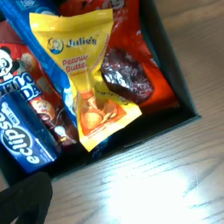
Under 8 cm from my fingertips to the blue mint packet at [20, 134]?
No
From the wrist camera view, is the red panda packet at [4, 68] on the gripper's left side?
Yes
How would you describe where the yellow biscuit packet at [91, 74] is, relative to the fingers, on all three gripper axes? Reply in plain English.
Go 4.4 cm left, 2.4 cm up and 10.3 cm forward.
